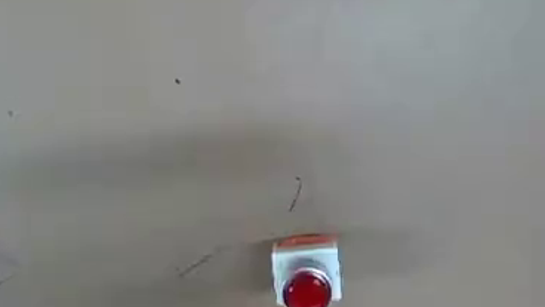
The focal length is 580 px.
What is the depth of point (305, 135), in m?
0.347
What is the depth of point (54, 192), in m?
0.351
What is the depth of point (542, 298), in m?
0.369
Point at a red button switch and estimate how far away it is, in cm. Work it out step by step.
Position in the image: (305, 292)
Edges: (283, 293), (330, 293)
Size in pixels = 330 - 283 = 47 px
Real size ≈ 2.4 cm
Depth = focal length · real size / size in pixels = 580 · 2.4 / 47 = 29.6 cm
